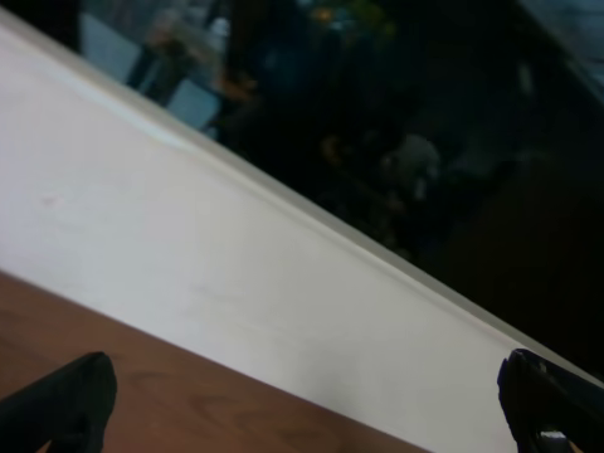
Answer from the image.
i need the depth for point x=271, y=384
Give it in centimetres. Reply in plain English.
From the viewpoint of this photo, point x=271, y=384 is 86.6 centimetres away.
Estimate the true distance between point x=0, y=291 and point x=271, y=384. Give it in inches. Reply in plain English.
Between point x=0, y=291 and point x=271, y=384, the distance is 20.5 inches.
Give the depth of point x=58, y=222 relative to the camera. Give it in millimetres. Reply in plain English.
Measured from the camera, point x=58, y=222 is 661 millimetres away.
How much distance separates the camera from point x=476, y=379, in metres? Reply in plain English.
Looking through the camera, point x=476, y=379 is about 0.915 metres away.
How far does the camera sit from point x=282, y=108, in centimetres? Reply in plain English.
Along the camera's viewing axis, point x=282, y=108 is 70.5 centimetres out.
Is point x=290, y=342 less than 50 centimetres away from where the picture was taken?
No
